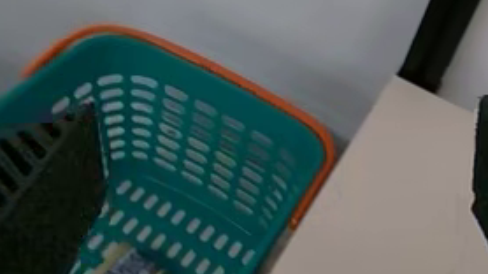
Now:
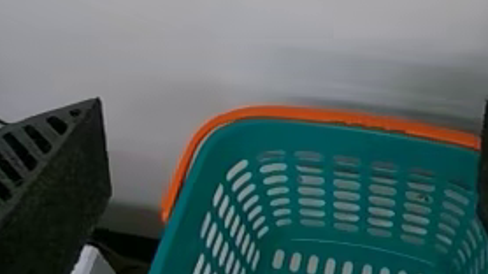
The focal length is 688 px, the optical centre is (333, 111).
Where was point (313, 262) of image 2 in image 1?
[152, 200]
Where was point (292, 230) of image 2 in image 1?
[144, 166]
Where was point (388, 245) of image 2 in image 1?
[222, 207]
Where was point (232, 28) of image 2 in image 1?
out of view
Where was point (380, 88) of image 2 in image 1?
[267, 78]
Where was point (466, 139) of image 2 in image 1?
[304, 118]
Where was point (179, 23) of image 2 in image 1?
out of view
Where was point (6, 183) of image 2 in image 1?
on the gripper
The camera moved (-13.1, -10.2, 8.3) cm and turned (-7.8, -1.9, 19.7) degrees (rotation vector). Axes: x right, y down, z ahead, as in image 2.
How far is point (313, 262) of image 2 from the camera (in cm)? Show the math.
Same point in image 1: (152, 200)
Lens distortion: small
Without the rotation = (152, 200) rotated by (7.8, 1.9, -19.7) degrees = (202, 158)
Parallax in x = 202 - 313 = -111 px
Pixels from centre = 202 - 333 = -131 px
Depth = (focal length · move right - pixels from centre · move ahead) / parallax = (688 · (-13.1) - (-131) · 8.3) / (-111) = (-9012.8 - (-1087.3)) / (-111) = -7925.5 / (-111) = 71.4 cm
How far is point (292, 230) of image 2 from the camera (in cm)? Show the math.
Same point in image 1: (144, 166)
Lens distortion: small
Without the rotation = (144, 166) rotated by (7.8, 1.9, -19.7) degrees = (182, 130)
Parallax in x = 182 - 292 = -110 px
Pixels from centre = 182 - 333 = -151 px
Depth = (focal length · move right - pixels from centre · move ahead) / parallax = (688 · (-13.1) - (-151) · 8.3) / (-110) = (-9012.8 - (-1253.3)) / (-110) = -7759.5 / (-110) = 70.5 cm
